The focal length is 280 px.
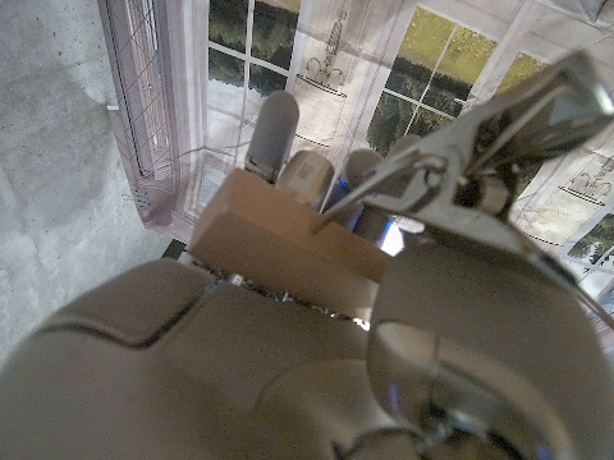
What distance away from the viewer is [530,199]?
580mm

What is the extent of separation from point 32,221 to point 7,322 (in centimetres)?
23.9

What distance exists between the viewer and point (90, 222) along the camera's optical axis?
0.908m

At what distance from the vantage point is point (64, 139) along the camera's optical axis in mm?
715

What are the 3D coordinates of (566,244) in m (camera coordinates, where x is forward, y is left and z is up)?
(0.624, -0.592, -0.031)

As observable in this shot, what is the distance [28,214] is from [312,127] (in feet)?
2.204

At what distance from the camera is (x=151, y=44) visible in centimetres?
59.7

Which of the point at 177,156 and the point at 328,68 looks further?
the point at 177,156

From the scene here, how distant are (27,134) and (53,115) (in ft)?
0.234

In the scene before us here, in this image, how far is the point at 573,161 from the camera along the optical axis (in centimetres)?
53.2

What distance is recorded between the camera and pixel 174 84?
2.133 feet

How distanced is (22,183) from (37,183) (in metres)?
0.040

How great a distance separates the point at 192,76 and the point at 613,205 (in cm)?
92.3

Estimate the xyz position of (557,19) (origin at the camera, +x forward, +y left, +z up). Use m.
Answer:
(0.450, -0.402, 0.311)

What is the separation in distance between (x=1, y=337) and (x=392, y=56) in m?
1.054

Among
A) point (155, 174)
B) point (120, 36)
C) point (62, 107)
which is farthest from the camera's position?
point (155, 174)

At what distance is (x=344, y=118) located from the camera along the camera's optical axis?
1.973ft

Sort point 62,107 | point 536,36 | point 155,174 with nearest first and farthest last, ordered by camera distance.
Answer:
point 536,36
point 62,107
point 155,174

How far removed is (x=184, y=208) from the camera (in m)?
0.842

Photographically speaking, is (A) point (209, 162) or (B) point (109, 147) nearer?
(A) point (209, 162)

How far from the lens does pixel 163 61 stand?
621mm

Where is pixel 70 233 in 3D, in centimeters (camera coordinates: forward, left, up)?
(83.5, 66.6, -1.0)

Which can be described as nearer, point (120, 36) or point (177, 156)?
point (120, 36)
